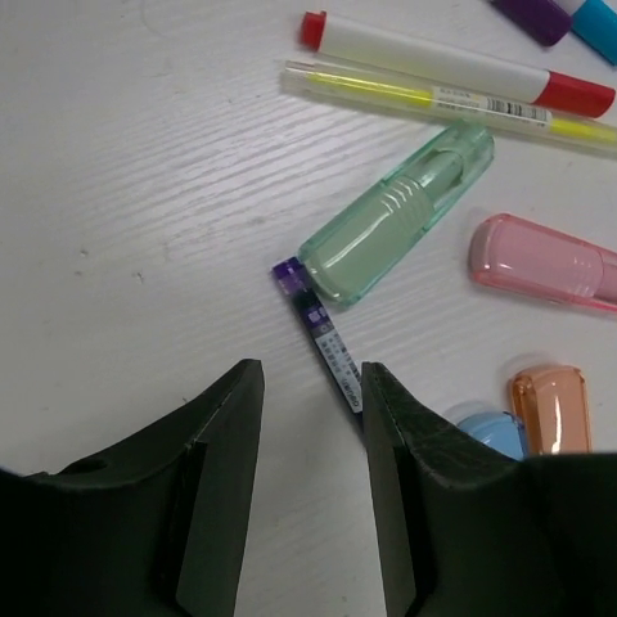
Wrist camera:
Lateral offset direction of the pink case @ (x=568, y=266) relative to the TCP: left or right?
right

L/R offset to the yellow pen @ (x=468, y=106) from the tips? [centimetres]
right: 5.7 cm

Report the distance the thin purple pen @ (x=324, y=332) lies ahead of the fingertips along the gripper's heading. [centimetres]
2.4 cm

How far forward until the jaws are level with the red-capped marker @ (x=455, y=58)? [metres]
0.107 m

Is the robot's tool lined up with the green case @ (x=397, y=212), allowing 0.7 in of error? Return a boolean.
false

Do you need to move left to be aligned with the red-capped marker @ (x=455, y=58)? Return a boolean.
false

